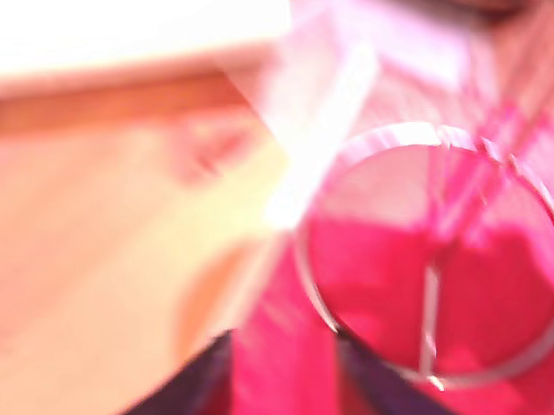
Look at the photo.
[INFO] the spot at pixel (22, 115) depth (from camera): 32.0 cm
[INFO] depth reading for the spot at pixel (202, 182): 28.8 cm
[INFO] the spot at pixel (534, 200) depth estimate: 26.7 cm
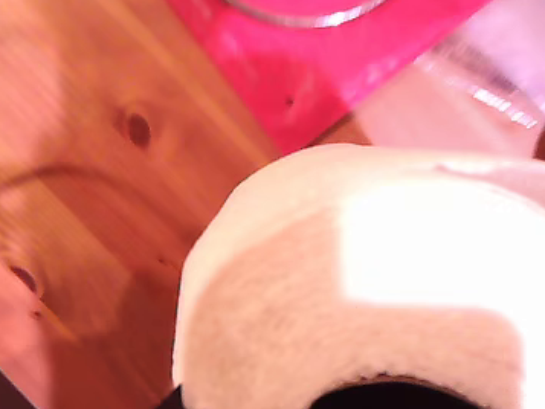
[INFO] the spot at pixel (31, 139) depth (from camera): 35.2 cm
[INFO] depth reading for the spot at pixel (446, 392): 9.3 cm
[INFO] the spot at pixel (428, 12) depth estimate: 34.6 cm
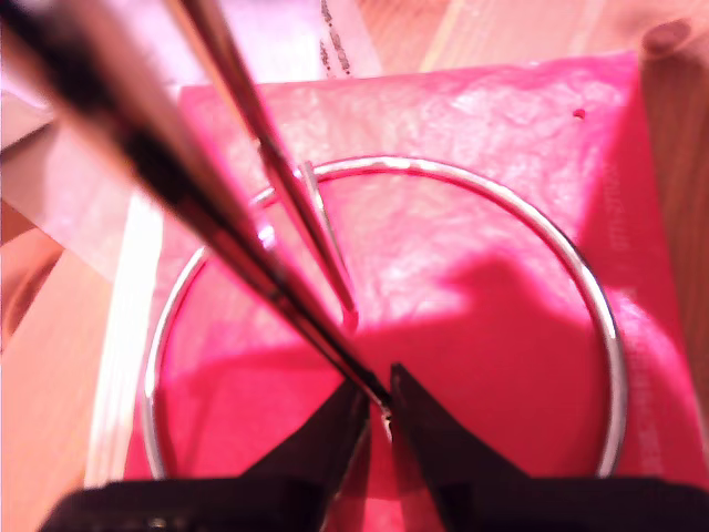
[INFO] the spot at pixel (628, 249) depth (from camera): 14.3 cm
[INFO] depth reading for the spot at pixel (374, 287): 15.2 cm
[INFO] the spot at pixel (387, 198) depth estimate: 16.1 cm
